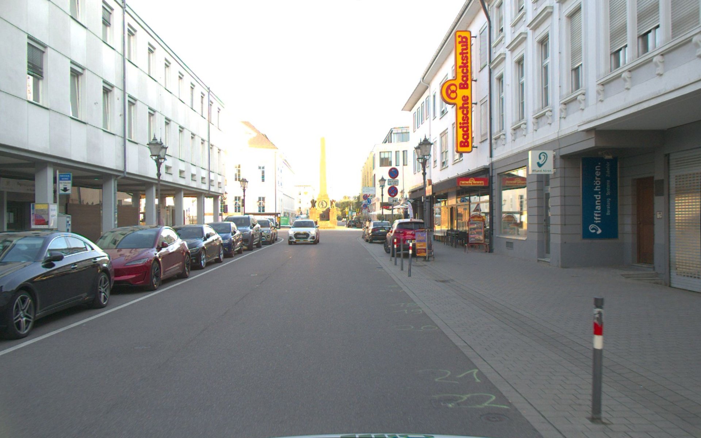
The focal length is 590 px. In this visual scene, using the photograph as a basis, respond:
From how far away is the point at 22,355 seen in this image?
272 inches

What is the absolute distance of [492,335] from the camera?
26.3 feet

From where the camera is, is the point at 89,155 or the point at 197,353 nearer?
the point at 197,353

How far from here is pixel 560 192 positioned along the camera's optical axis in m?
18.3

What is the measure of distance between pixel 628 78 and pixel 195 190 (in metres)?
34.9

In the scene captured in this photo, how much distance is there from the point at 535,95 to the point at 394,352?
15.8 meters

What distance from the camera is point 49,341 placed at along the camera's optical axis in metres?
7.70

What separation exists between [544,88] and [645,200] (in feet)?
16.6

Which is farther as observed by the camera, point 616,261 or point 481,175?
point 481,175

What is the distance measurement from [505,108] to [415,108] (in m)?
27.6

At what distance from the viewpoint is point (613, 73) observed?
14.5m

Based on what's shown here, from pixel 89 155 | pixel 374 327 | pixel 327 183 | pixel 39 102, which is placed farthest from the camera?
pixel 327 183

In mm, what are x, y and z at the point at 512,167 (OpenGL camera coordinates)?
(6182, 1805, -23375)

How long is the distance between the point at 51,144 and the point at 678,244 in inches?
810

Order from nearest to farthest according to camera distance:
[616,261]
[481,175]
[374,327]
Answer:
[374,327]
[616,261]
[481,175]

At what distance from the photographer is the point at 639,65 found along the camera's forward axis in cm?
1338

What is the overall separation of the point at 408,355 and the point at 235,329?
8.89ft

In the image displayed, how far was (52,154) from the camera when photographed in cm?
2124

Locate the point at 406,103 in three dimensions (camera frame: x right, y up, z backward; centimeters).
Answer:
(440, 936, -5159)

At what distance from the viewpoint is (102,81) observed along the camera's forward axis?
2600 centimetres

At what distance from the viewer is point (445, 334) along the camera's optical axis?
795 cm

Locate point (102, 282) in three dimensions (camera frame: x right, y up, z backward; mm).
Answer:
(-4635, -1162, -10764)

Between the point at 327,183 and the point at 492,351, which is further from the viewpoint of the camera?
the point at 327,183
